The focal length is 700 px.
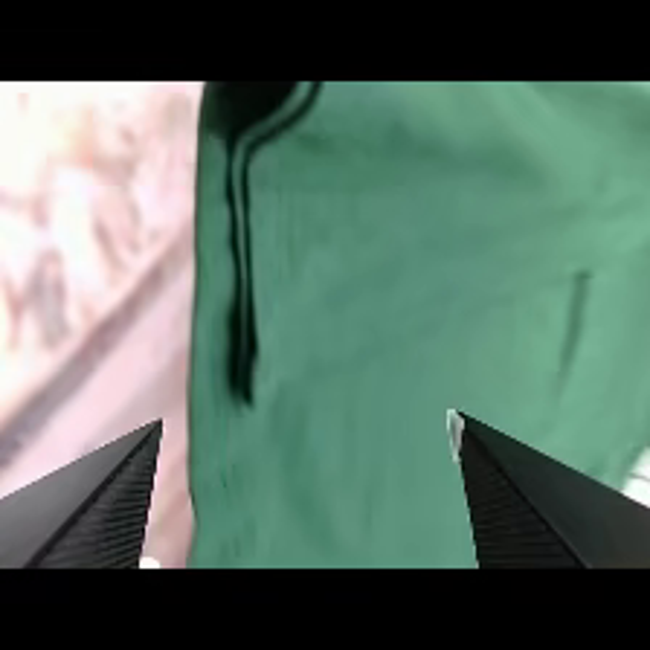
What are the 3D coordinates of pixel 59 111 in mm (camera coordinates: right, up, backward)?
(-69, 64, -199)

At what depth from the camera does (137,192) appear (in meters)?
0.225

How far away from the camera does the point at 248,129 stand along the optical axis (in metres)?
0.250

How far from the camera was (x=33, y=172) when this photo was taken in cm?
19.8

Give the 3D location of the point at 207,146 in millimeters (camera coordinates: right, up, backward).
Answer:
(-33, 65, -240)

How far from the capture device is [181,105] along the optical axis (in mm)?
231

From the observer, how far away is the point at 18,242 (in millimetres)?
199

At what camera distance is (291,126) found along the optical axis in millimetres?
261

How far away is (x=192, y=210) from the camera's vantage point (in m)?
0.245

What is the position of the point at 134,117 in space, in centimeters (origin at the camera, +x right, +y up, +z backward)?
(-5.2, 6.8, -21.8)

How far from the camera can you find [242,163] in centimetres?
25.2

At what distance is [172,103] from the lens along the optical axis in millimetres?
228
